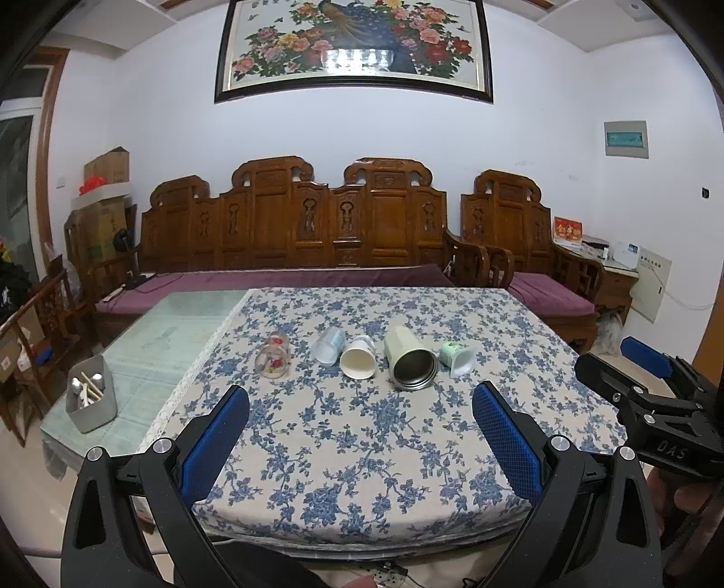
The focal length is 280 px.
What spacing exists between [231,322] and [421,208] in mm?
1263

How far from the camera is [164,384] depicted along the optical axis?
1.597 feet

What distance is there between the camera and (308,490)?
0.32 m

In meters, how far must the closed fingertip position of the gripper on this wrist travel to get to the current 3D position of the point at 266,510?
0.30

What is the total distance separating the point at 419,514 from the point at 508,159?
1933 millimetres

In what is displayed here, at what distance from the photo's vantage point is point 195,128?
4.382ft

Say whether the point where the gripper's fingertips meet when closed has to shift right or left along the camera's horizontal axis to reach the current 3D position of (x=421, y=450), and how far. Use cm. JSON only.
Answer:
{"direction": "right", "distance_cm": 9.4}

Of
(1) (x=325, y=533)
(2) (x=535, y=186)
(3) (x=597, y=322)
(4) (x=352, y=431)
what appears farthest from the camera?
(2) (x=535, y=186)

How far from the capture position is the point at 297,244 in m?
1.58

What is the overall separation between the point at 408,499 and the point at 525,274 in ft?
5.27

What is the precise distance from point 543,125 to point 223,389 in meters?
2.31

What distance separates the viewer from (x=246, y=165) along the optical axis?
1.45 meters

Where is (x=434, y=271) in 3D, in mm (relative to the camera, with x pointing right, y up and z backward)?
(405, 203, -1513)

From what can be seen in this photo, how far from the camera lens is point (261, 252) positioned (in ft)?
5.20

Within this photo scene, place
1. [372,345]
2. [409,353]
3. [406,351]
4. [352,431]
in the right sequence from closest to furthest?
[352,431]
[406,351]
[409,353]
[372,345]

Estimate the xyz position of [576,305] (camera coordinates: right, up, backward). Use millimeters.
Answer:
(1101, 10, -1119)

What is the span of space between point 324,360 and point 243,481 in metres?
0.31

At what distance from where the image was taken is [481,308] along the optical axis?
0.86m

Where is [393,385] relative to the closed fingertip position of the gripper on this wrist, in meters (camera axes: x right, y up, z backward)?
(0.062, -0.118, -0.396)

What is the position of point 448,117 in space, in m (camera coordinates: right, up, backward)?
(0.541, 1.178, -1.376)

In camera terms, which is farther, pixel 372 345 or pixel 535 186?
pixel 535 186

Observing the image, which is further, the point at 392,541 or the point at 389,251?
the point at 389,251

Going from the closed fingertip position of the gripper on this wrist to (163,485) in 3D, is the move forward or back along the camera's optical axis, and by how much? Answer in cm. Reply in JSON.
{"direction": "back", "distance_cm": 8.1}

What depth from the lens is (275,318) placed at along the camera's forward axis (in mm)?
767

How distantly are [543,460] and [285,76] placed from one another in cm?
196.3

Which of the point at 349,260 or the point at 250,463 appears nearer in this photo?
the point at 250,463

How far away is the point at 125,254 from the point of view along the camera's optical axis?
4.377ft
